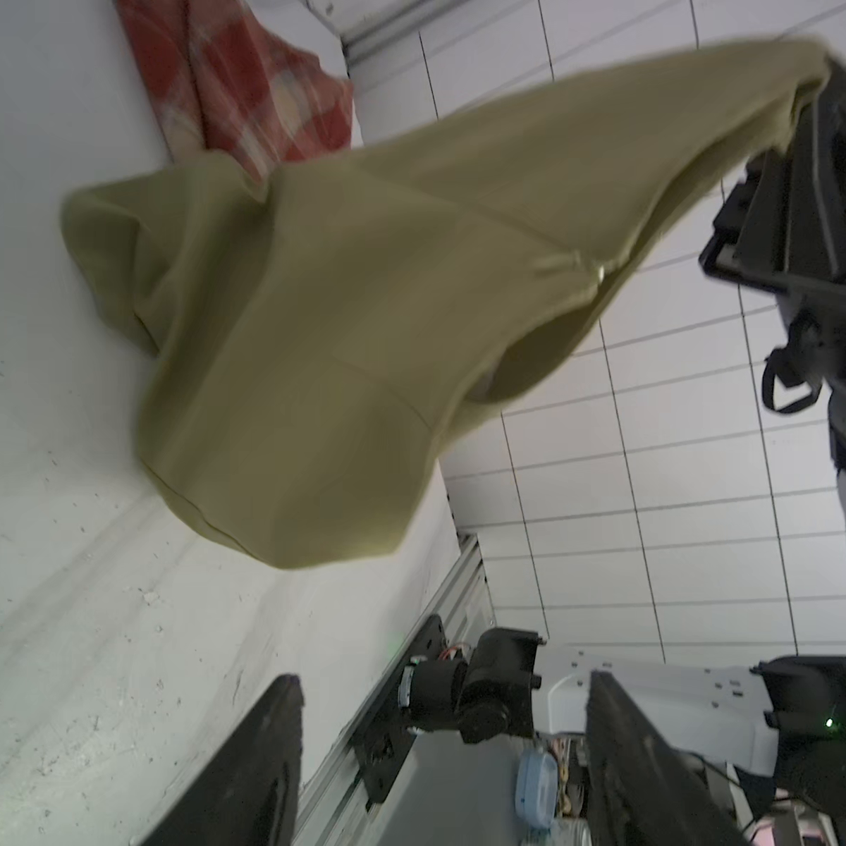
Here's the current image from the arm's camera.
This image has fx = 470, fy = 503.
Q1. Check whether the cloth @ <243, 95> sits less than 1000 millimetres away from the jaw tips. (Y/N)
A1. Y

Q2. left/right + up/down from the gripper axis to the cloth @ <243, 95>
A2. left by 150 millimetres; up by 137 millimetres

